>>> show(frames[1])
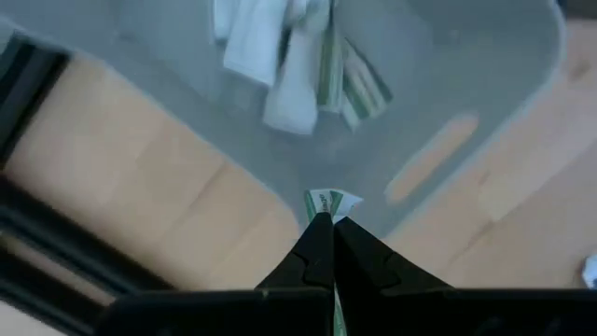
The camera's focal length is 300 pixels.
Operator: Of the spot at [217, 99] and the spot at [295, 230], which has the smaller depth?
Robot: the spot at [217, 99]
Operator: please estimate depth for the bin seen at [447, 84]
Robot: 0.189 m
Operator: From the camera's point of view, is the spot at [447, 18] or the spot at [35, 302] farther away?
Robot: the spot at [35, 302]
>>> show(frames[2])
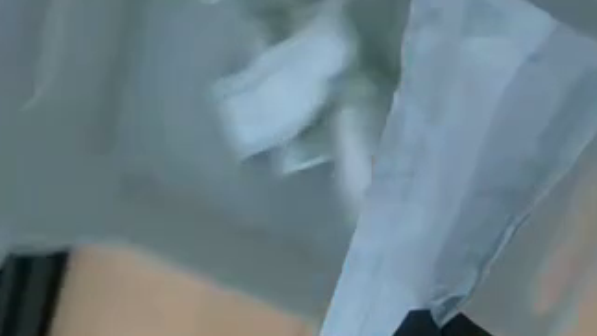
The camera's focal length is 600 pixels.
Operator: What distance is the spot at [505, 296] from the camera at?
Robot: 0.252 m
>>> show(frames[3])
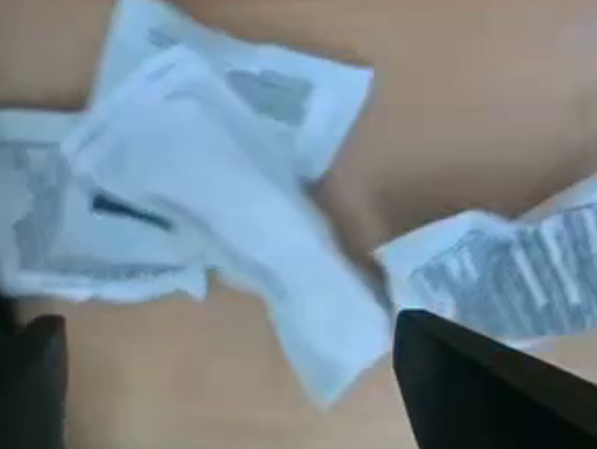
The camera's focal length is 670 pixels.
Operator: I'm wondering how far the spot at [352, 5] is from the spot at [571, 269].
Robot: 0.072 m
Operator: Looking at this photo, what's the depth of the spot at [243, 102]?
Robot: 0.128 m
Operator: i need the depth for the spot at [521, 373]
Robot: 0.086 m
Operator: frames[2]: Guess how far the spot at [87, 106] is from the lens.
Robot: 0.254 m
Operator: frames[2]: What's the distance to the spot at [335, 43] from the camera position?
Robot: 0.242 m
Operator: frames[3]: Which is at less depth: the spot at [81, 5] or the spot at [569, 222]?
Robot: the spot at [81, 5]
